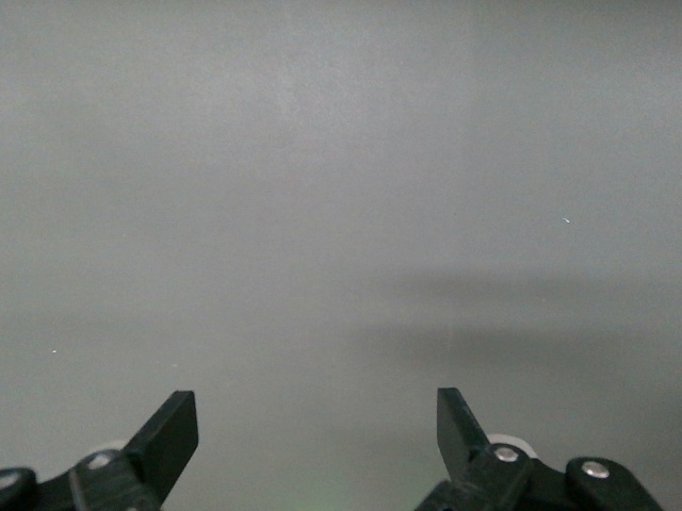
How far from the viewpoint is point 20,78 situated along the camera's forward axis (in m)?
0.52

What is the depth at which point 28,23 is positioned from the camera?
0.50 metres

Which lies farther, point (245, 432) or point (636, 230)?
point (245, 432)

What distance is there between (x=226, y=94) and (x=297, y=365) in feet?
1.18

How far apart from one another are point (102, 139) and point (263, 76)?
0.744ft

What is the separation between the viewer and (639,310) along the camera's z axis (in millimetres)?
495

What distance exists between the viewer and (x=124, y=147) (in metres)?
0.52

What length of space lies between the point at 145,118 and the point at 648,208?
24.02 inches

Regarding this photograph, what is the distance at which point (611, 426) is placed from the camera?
53.0 centimetres

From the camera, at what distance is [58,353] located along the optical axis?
1.974 ft

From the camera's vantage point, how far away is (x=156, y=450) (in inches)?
4.67

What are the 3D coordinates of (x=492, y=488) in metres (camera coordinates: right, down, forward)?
(0.034, 0.052, 0.092)

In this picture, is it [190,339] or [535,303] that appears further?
[190,339]

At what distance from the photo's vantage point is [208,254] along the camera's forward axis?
54.2 cm

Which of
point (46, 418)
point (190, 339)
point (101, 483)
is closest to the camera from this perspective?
point (101, 483)

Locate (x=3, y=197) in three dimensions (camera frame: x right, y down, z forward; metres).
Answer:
(-0.463, -0.085, 0.557)

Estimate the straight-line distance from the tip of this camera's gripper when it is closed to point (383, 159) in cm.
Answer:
37.8

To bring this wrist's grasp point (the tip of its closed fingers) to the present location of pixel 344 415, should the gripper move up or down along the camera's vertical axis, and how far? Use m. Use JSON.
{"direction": "down", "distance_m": 0.153}

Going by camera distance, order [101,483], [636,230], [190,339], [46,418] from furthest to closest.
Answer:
[46,418] > [190,339] > [636,230] > [101,483]

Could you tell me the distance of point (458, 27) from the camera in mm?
452

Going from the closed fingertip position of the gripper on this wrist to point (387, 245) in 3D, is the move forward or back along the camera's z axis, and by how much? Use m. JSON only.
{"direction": "forward", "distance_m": 0.348}

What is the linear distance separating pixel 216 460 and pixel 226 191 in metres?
0.40

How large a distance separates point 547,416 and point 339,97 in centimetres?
48.3

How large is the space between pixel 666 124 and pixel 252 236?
0.49 m

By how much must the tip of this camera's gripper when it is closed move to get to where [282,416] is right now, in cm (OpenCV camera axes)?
(-7.6, 15.9, 41.7)

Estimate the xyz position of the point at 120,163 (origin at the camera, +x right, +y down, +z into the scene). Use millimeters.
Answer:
(-288, -125, 528)
